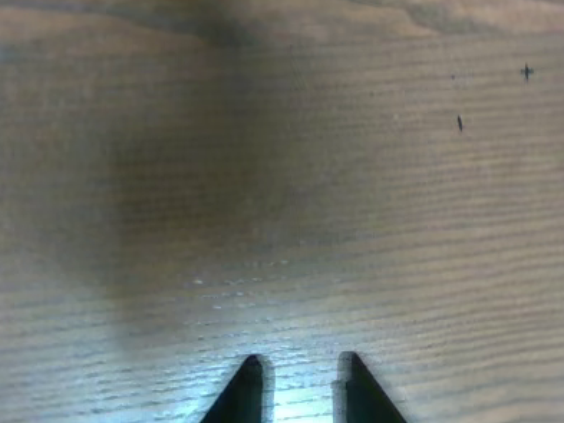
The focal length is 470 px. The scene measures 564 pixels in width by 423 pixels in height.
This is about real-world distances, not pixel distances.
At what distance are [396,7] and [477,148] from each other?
64 mm

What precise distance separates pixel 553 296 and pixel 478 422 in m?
0.06

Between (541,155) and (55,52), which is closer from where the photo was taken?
(55,52)

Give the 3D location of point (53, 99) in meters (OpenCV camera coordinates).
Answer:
(-0.078, -0.038, 0.160)

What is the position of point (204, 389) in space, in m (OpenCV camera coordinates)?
(-0.027, 0.062, 0.161)

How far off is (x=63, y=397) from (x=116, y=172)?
7.7 centimetres

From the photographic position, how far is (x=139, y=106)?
0.16m

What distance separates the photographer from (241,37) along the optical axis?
0.17 meters

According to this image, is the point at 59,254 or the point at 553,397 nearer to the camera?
the point at 59,254

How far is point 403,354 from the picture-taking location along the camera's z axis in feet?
0.57

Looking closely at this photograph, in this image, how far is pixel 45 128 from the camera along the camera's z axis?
15.9cm

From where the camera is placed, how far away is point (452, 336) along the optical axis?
17.7 cm

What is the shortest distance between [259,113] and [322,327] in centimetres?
8.1

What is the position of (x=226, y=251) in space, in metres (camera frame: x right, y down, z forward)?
(-0.020, 0.014, 0.166)

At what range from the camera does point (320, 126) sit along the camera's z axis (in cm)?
17.4

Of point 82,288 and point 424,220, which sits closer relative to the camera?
point 82,288

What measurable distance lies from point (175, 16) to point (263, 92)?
41 mm

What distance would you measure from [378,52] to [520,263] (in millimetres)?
101

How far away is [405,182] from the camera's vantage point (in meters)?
0.18

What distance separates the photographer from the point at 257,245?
0.550ft

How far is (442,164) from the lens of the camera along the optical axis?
0.593ft
